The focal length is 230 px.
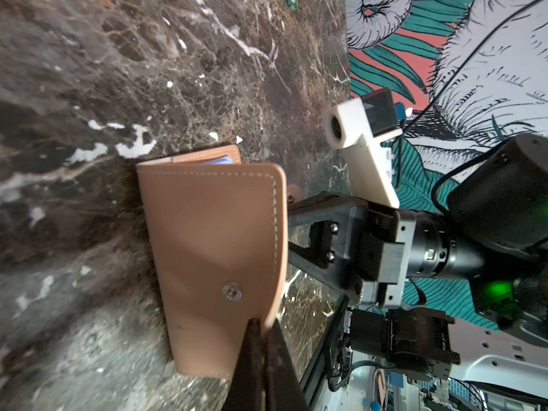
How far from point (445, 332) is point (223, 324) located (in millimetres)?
364

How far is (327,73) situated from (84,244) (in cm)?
42.2

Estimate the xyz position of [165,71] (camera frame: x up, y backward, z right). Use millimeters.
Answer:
(72, -128, -63)

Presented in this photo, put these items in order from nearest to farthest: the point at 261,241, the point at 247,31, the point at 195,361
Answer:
the point at 261,241 → the point at 195,361 → the point at 247,31

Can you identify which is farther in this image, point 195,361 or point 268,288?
point 195,361

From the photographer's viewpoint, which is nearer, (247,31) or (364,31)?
(247,31)

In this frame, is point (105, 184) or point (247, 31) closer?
point (105, 184)

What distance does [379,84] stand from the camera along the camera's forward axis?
60.5cm

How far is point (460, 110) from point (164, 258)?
2.220 feet

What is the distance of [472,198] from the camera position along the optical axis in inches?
6.91

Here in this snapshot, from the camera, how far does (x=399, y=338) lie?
34.7 cm

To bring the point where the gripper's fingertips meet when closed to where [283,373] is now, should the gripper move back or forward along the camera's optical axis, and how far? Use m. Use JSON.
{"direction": "back", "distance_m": 0.029}

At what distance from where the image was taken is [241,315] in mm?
102

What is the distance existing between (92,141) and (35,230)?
0.039 m

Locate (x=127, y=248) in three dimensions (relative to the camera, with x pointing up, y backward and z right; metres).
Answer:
(-0.019, -0.108, -0.071)

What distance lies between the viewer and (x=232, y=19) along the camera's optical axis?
0.591 ft

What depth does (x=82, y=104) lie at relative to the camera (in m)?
0.093

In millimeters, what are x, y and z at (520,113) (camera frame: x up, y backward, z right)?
(177, -495, 503)

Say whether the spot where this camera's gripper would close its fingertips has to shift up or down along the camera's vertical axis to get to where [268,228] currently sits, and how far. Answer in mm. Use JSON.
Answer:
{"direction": "up", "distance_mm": 40}

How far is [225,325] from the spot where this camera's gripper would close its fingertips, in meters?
0.021

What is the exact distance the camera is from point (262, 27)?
220 mm

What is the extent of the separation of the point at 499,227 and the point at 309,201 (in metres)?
0.127

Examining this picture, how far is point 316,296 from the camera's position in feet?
1.067

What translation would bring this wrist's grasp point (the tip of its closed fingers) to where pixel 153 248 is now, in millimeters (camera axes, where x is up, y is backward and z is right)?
(29, -15, -53)

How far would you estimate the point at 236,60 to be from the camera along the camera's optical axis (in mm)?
184

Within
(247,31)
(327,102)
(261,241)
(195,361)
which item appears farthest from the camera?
(327,102)

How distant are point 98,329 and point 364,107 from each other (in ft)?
0.661
